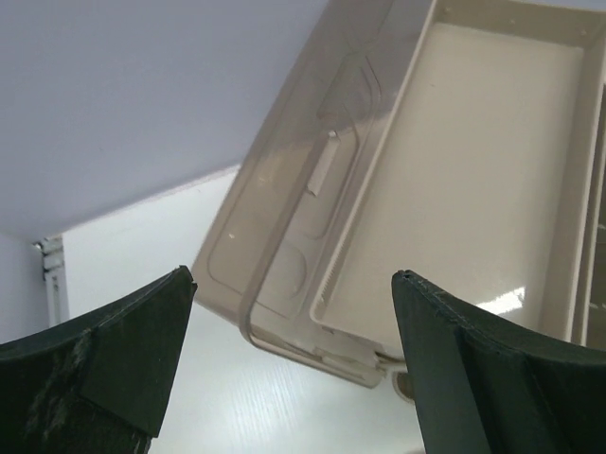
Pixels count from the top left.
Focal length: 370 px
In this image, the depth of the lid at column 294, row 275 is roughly 0.34 m.
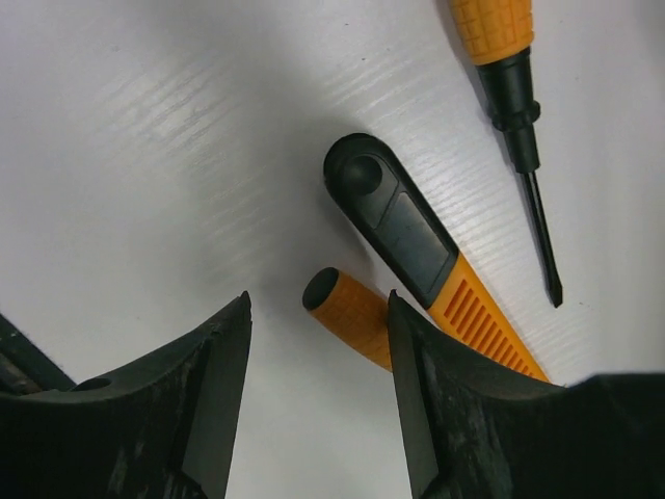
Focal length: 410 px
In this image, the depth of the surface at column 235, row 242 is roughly 0.16 m.
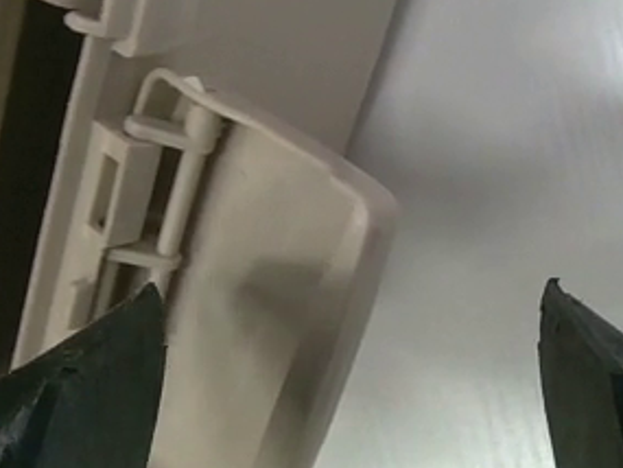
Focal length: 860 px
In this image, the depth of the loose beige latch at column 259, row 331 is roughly 0.16 m.
